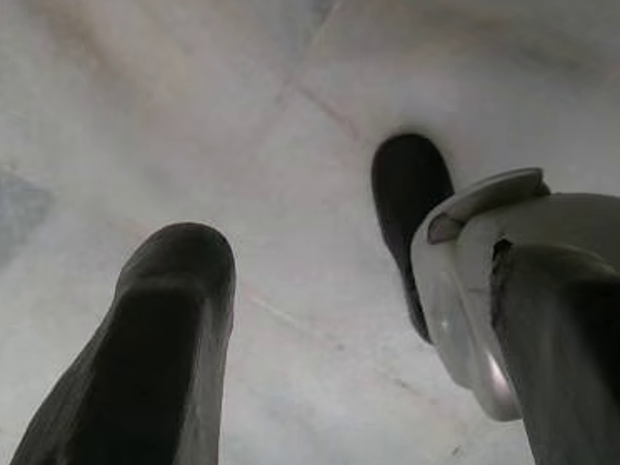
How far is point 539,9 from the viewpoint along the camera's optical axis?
0.59 m

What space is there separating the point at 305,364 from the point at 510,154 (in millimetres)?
280

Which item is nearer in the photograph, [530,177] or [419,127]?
[530,177]

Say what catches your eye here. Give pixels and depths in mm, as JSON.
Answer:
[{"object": "floor", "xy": [95, 40], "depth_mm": 617}]

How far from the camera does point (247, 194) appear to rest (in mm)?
640

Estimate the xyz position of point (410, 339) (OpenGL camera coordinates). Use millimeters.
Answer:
(97, -102, -663)

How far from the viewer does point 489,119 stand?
2.014 ft

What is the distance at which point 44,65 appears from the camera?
0.62 metres

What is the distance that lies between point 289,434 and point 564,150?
1.249ft

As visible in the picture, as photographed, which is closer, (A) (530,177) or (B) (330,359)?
(A) (530,177)

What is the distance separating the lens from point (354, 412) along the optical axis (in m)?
0.68

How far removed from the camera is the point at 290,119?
622mm

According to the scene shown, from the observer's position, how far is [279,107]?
2.036 ft

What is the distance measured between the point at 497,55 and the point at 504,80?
0.076 ft

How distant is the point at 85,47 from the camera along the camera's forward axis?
2.031ft

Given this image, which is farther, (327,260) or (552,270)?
(327,260)

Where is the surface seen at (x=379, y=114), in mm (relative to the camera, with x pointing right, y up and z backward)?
(63, 109, -618)

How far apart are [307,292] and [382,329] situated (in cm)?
8.0
